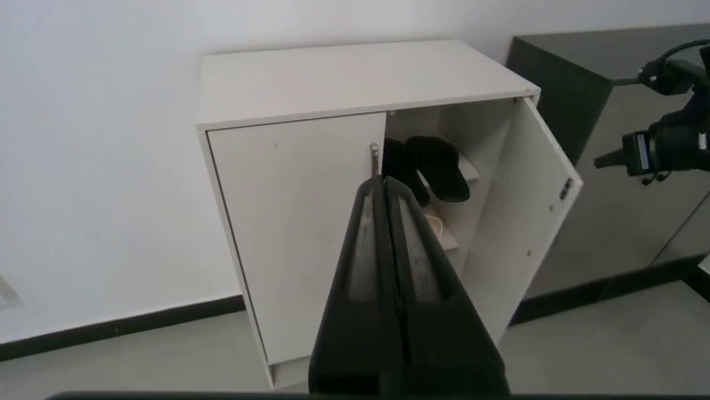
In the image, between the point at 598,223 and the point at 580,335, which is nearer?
the point at 598,223

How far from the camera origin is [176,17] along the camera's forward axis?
0.65 meters

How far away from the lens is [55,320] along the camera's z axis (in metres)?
0.98

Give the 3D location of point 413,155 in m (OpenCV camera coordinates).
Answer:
(0.127, -0.096, 0.801)

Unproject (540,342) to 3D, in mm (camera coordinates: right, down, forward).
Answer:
(626, 479, 1229)

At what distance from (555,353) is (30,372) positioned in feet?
5.13

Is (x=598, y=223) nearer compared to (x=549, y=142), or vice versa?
(x=549, y=142)

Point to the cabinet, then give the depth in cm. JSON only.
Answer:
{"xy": [331, 81], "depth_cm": 58.5}

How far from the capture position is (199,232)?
0.93 metres

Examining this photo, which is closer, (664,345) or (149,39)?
(149,39)

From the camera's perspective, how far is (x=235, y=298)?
1.11 m

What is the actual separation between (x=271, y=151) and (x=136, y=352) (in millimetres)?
892

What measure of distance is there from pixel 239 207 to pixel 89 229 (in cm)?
53.0

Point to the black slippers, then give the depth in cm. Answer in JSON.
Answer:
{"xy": [428, 166], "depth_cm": 77.9}

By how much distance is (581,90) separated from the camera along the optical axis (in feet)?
2.29

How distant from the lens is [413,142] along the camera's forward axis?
0.83 meters

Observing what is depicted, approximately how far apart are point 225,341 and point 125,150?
24.36 inches

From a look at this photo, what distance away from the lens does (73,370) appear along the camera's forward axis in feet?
3.29

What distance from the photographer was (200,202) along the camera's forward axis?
2.887 feet
